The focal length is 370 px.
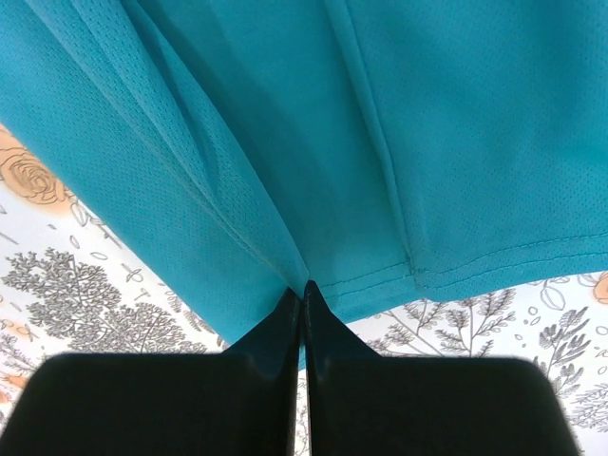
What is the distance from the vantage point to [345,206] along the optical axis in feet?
0.470

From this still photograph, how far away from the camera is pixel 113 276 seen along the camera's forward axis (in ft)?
0.608

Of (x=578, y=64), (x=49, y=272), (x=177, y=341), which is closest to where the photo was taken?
(x=578, y=64)

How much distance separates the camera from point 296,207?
142 millimetres

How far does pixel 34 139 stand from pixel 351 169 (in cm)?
10.9

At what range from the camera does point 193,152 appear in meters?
0.117

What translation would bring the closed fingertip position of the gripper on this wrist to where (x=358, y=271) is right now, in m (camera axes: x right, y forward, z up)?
(0.025, 0.011, 0.002)

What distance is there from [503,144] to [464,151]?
1.3 cm

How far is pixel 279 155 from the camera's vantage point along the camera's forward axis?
0.433 ft

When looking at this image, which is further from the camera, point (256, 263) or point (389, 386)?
point (256, 263)

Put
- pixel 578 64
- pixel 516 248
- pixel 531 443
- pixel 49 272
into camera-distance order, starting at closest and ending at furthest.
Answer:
pixel 531 443, pixel 578 64, pixel 516 248, pixel 49 272

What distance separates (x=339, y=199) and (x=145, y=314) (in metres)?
0.131

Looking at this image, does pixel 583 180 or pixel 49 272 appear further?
pixel 49 272

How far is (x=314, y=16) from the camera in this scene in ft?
0.356

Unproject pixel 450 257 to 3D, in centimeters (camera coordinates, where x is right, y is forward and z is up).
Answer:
(6.0, 15.2, -1.1)

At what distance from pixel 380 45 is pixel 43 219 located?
0.157 metres

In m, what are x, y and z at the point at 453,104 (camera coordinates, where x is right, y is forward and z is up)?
(0.048, 0.120, 0.042)

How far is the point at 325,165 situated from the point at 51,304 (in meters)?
0.173

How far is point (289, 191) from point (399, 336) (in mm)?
112

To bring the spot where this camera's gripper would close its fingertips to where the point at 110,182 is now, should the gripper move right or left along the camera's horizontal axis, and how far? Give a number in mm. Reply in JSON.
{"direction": "left", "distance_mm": 68}

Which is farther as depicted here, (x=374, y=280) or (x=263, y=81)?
(x=374, y=280)

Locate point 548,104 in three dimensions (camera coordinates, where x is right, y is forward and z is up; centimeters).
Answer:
(7.9, 11.9, 4.1)

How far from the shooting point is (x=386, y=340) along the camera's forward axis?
0.205m

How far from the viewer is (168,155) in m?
0.122

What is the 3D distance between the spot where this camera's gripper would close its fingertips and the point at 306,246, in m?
0.014

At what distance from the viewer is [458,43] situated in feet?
0.359

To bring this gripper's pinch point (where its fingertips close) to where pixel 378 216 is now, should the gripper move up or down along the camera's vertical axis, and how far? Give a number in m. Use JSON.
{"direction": "up", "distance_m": 0.025}
